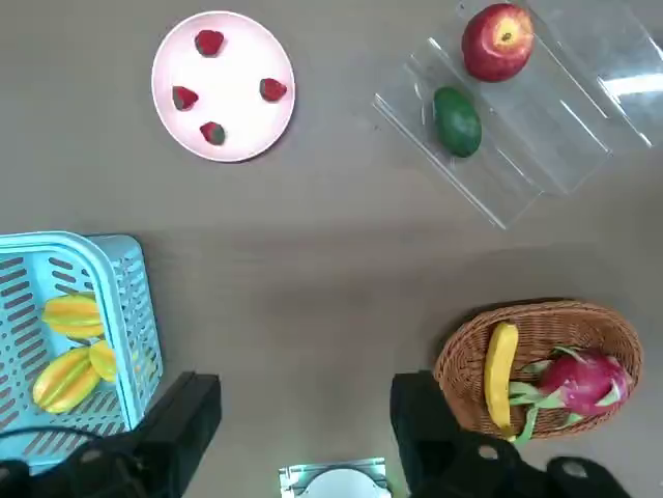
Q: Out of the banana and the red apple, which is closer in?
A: the red apple
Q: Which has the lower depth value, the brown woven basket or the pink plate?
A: the pink plate
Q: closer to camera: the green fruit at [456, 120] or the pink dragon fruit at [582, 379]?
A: the green fruit
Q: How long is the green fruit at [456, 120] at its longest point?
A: 3.5 inches
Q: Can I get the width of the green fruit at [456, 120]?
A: 2.4 inches
